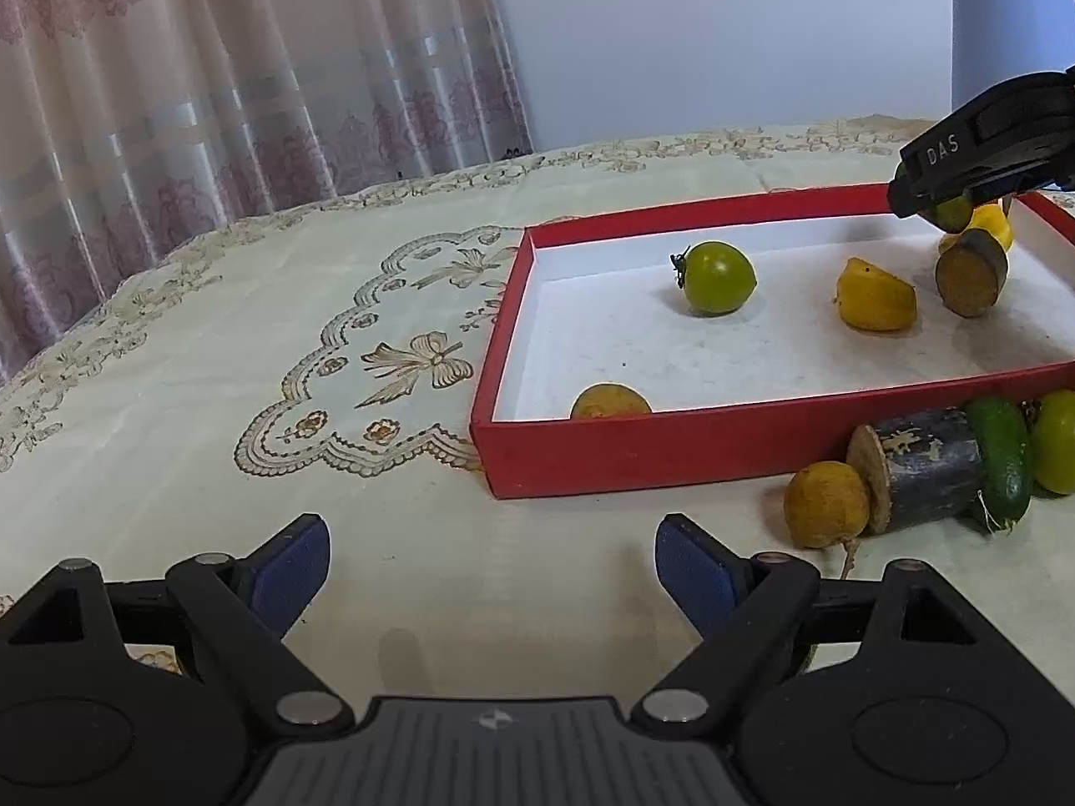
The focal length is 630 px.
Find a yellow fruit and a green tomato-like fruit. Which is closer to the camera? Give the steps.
Yellow fruit: pixel (872, 299), depth ~ 23.9 cm
Green tomato-like fruit: pixel (714, 272), depth ~ 27.1 cm
Compare the depths: 23.9 < 27.1
Closer: yellow fruit
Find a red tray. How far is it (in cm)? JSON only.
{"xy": [779, 426], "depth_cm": 17.9}
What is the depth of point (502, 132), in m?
1.37
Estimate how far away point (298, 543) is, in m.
0.12
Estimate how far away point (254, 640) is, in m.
0.07
